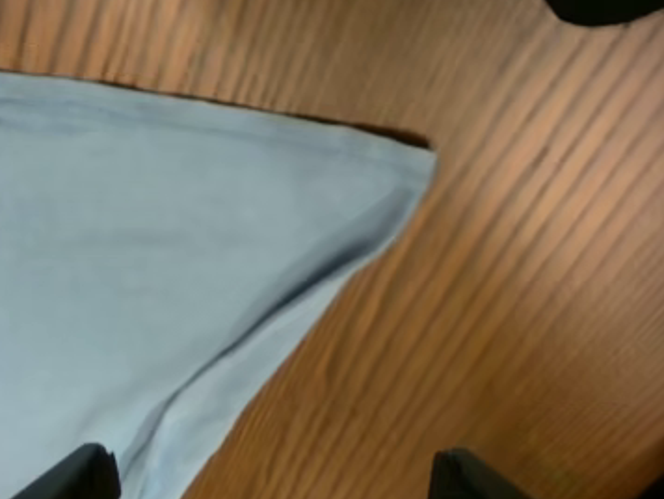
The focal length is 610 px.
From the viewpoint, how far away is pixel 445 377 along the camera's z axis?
0.918ft

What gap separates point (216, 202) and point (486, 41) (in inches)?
4.06

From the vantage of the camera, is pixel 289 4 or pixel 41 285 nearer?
pixel 289 4

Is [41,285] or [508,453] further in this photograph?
[508,453]

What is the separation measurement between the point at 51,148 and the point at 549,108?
0.168 meters

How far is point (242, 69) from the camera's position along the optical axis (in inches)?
7.49

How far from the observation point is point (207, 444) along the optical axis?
0.288 meters

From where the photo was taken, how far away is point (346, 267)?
0.230 m

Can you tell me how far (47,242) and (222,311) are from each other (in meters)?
0.073

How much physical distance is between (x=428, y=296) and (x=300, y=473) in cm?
13.1

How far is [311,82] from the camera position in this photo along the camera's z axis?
0.195 m

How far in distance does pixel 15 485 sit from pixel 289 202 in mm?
227

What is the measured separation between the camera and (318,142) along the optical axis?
0.672 feet

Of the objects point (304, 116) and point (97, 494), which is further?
point (304, 116)

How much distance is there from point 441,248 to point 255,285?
7.3cm

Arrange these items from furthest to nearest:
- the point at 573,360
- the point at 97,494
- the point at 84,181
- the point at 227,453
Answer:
the point at 227,453 → the point at 573,360 → the point at 84,181 → the point at 97,494

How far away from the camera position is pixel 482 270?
9.66 inches

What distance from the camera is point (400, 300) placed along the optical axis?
251 mm

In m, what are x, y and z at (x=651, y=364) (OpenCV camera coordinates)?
(0.142, 0.051, 0.284)

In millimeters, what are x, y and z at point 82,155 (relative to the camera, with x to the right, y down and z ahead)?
(-86, -32, 200)

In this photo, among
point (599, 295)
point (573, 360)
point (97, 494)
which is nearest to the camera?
point (97, 494)

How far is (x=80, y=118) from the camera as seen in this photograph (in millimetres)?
192

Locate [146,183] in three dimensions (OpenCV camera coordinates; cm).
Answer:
(-6.6, -2.3, 20.9)
